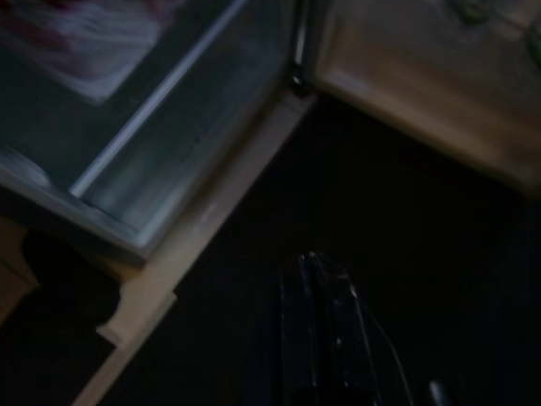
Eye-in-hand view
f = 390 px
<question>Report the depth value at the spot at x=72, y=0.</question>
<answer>42.0 cm</answer>
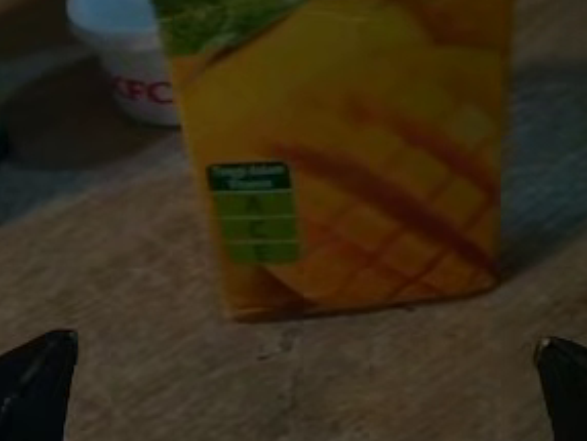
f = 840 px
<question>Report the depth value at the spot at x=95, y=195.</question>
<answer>29.2 cm</answer>
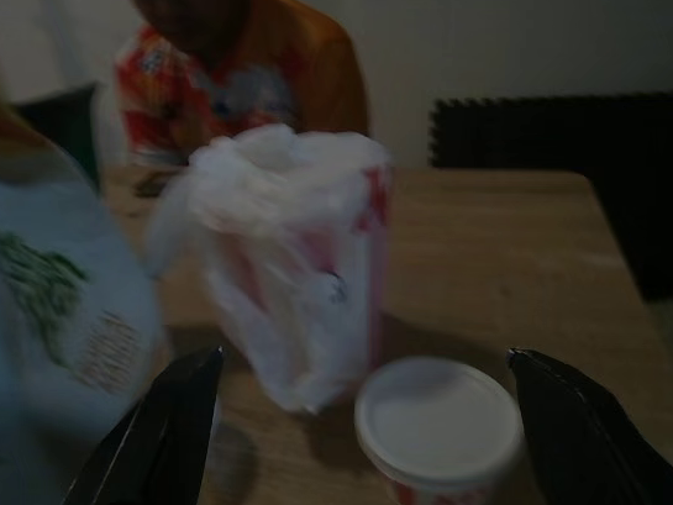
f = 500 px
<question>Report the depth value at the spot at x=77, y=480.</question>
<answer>6.8 cm</answer>
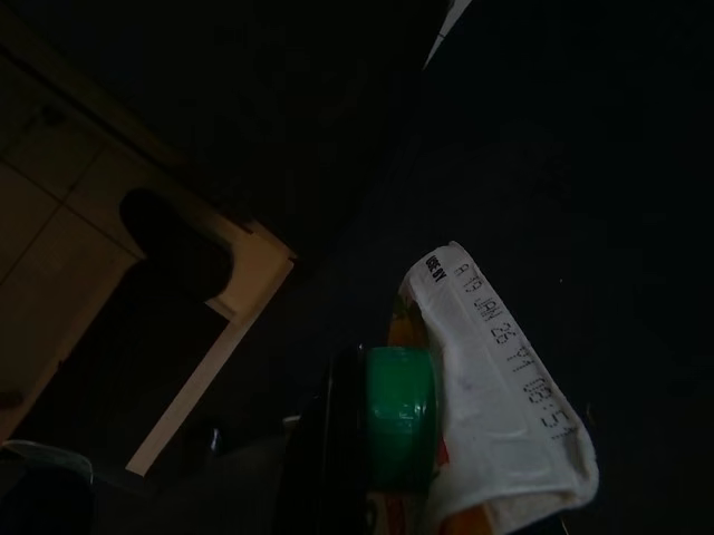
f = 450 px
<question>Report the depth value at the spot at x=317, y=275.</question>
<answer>66.9 cm</answer>
